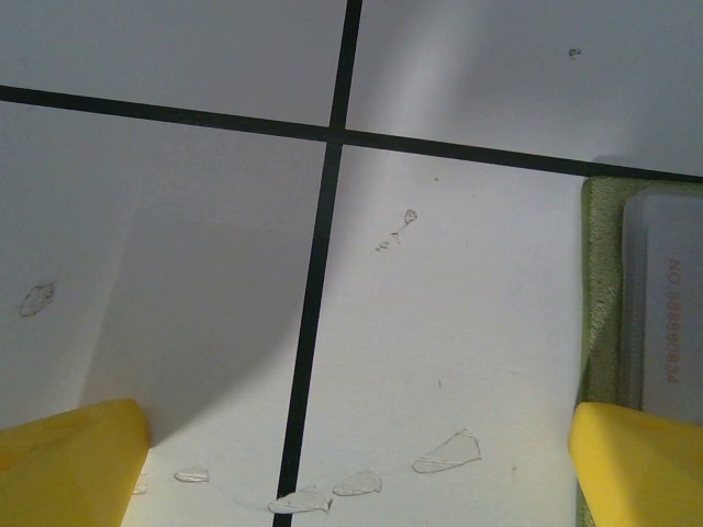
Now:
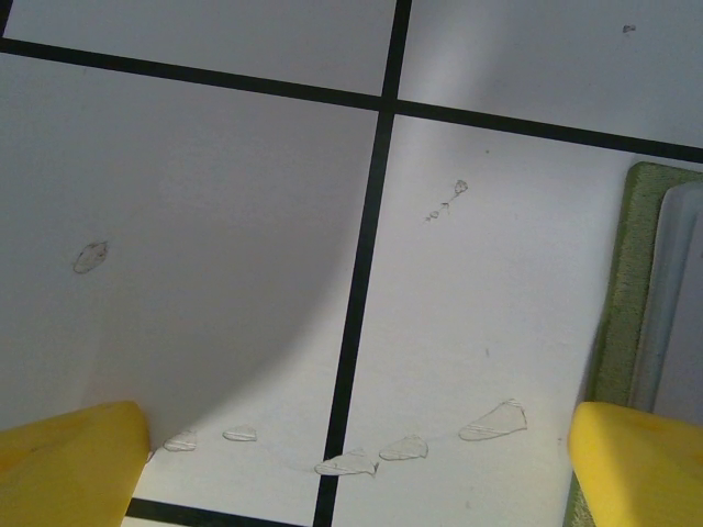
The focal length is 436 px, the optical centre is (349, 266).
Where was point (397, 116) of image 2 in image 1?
[345, 147]
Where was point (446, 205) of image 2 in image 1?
[396, 235]
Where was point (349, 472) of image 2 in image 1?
[303, 510]
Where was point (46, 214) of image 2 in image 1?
out of view
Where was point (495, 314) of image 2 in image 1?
[447, 344]
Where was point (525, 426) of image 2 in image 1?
[479, 456]
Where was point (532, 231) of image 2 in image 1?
[482, 258]
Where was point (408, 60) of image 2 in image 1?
[355, 90]
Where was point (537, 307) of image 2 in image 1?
[489, 336]
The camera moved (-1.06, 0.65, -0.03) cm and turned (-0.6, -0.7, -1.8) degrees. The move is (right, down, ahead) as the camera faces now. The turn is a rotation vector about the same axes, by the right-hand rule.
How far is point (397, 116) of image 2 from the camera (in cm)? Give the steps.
Match in image 1: (345, 147)
Lens distortion: small
With the camera's turn undone = (345, 147) rotated by (0.6, 0.7, 1.8) degrees = (354, 142)
Parallax in x = 354 - 397 = -43 px
Pixels from centre = 354 - 349 = 5 px
Depth = (focal length * move right - pixels from centre * move ahead) / parallax = (436 * (-1.06) - 5 * (-0.03)) / (-43) = (-462.16 - (-0.15)) / (-43) = -462.01 / (-43) = 10.7 cm
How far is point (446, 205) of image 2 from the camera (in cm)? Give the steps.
Match in image 1: (396, 235)
Lens distortion: small
With the camera's turn undone = (396, 235) rotated by (0.6, 0.7, 1.8) degrees = (402, 232)
Parallax in x = 402 - 446 = -44 px
Pixels from centre = 402 - 349 = 53 px
Depth = (focal length * move right - pixels from centre * move ahead) / parallax = (436 * (-1.06) - 53 * (-0.03)) / (-44) = (-462.16 - (-1.59)) / (-44) = -460.57 / (-44) = 10.5 cm
